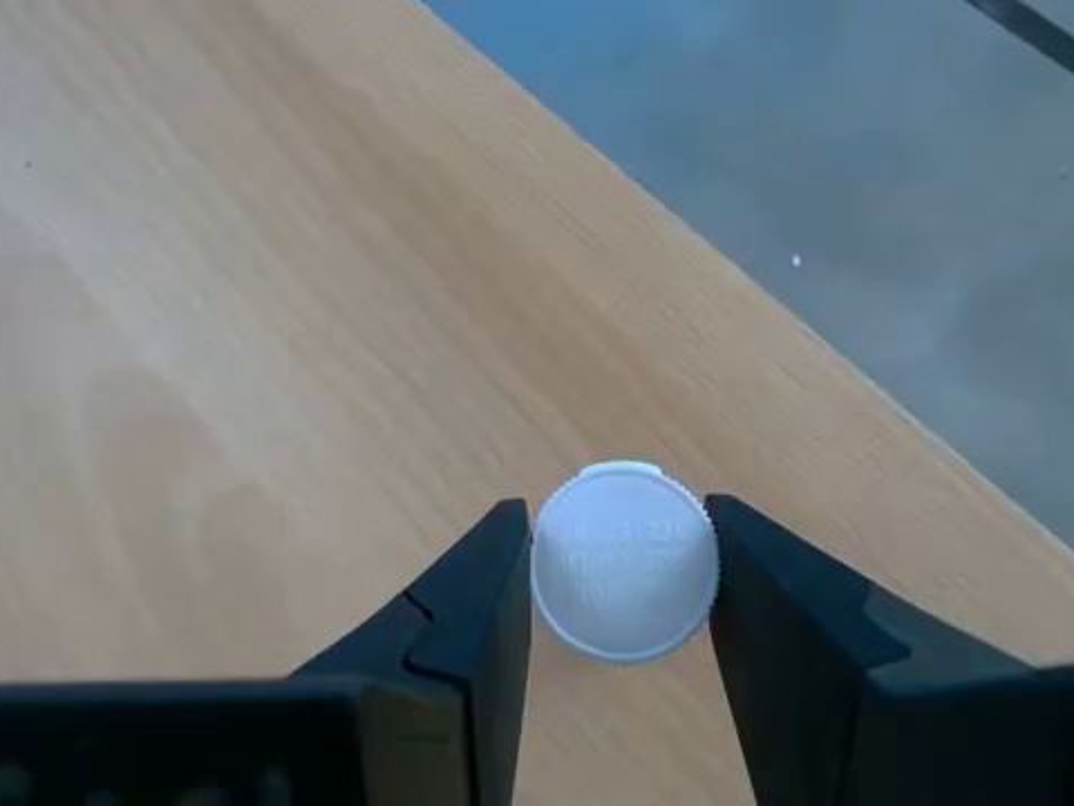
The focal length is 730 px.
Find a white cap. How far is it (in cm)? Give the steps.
Pixel: (625, 547)
Edge pixels: (624, 462), (624, 661)
Apparent size = 661 - 462 = 199 px
True size ≈ 2.6 cm
Distance from the camera = focal length × true size / apparent size = 730 × 2.6 / 199 = 9.5 cm
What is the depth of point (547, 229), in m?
0.176
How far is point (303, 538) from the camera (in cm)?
15.8
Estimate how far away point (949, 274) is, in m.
1.234
